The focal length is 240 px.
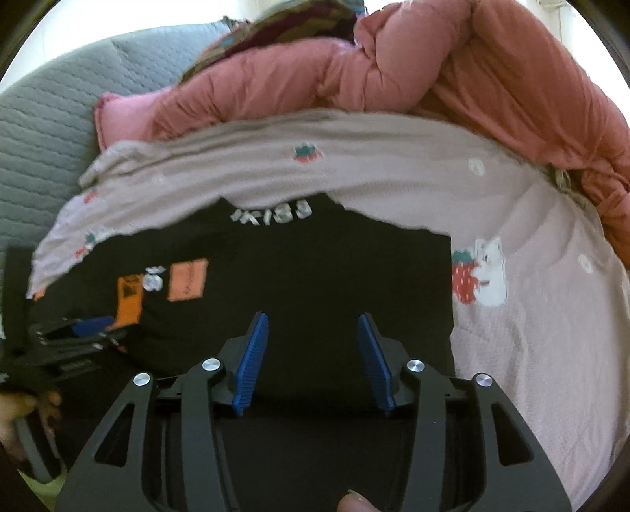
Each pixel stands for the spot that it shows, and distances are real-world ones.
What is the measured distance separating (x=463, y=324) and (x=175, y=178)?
0.50 metres

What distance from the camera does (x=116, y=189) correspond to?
418 millimetres

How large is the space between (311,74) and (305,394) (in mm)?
507

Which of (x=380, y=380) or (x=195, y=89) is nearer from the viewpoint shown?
(x=380, y=380)

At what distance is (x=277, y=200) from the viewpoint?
29.4 centimetres

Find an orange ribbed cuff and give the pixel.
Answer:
(128, 301)

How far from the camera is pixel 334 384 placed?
146 mm

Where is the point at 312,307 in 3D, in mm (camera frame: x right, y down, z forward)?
(0, 39, 191)

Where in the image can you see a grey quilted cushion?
(47, 130)

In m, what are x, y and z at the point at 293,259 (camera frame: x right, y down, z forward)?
(-0.019, 0.000, 0.227)

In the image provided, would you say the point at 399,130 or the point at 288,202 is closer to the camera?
the point at 288,202

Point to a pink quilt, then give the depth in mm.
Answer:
(433, 66), 293 mm

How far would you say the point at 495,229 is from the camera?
231mm

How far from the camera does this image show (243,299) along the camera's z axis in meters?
0.20

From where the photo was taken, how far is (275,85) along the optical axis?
387 millimetres

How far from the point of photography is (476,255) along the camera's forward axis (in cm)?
21.5

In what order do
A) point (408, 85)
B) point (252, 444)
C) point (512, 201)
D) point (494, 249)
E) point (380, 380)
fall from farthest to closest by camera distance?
point (408, 85), point (512, 201), point (494, 249), point (252, 444), point (380, 380)

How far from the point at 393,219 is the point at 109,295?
0.35m

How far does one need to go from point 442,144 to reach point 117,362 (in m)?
0.55

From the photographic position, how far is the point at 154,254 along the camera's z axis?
25.0cm
